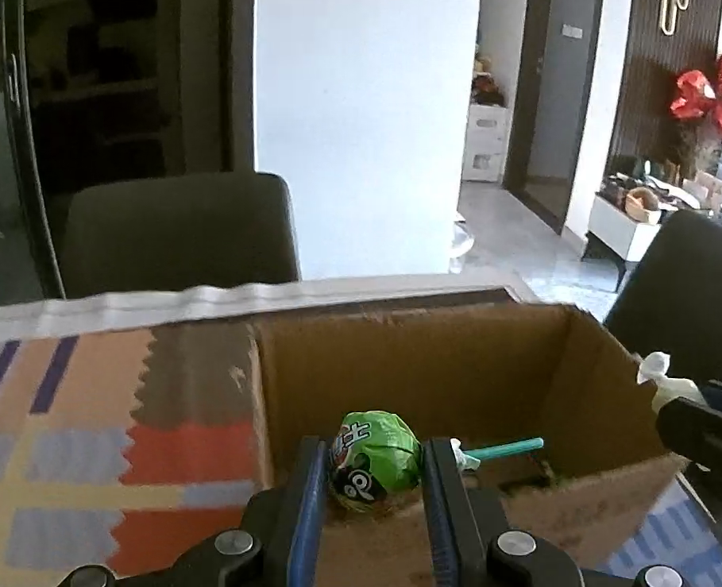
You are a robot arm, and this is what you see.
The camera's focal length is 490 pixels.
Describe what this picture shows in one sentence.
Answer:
A gripper holds a lollipop in a green wrapper at a cardboard box on a table with a colourful patterned cover, with dark chairs and a room behind.
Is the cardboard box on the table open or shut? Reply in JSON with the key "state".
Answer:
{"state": "open"}
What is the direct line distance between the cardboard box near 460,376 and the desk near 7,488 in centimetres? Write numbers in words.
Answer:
Forty centimetres.
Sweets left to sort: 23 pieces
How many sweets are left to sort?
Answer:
There are 23 pieces left to sort.
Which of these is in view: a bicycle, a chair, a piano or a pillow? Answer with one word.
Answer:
Chair
